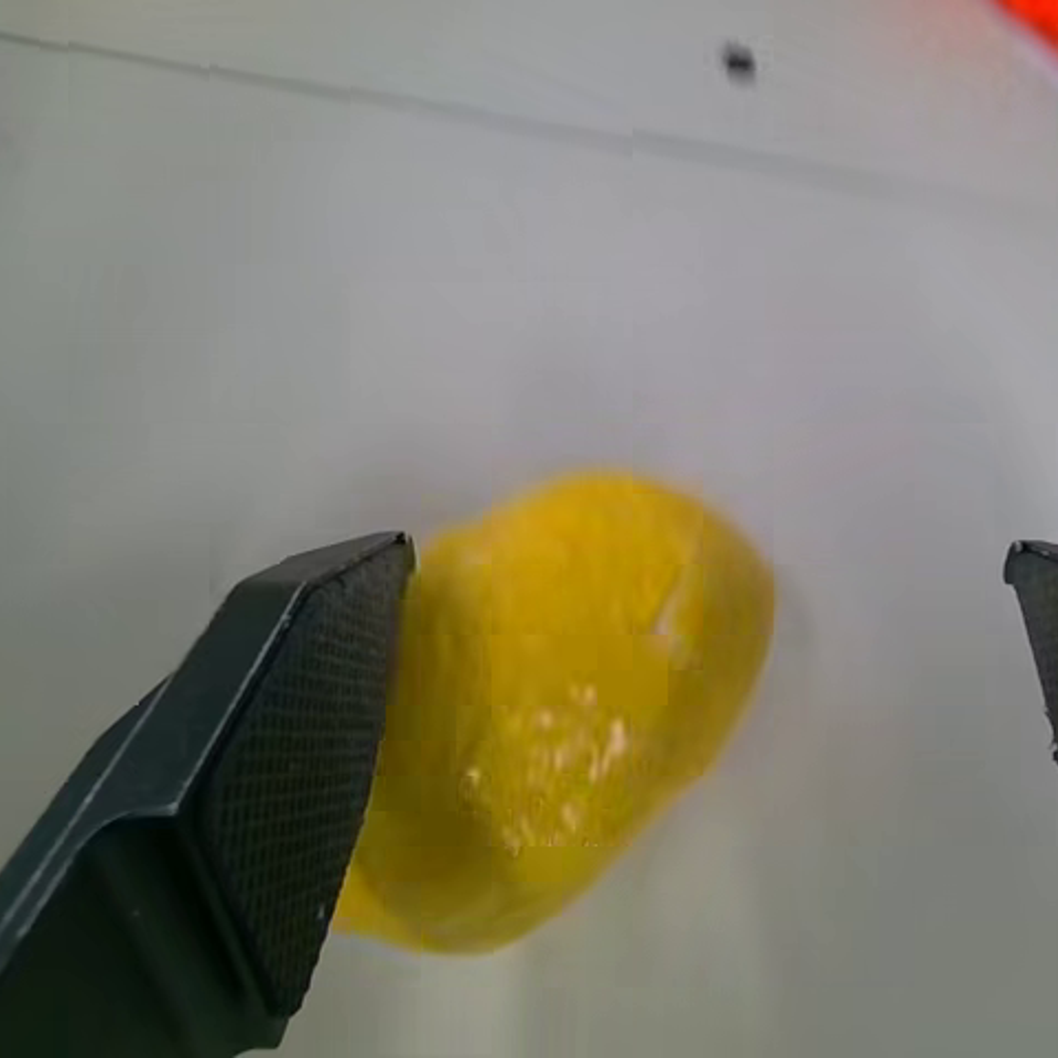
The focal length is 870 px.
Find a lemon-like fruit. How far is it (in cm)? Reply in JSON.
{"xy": [567, 706], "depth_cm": 10.0}
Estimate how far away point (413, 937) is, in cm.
9.6
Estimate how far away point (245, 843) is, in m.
0.06
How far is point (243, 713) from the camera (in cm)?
6.2
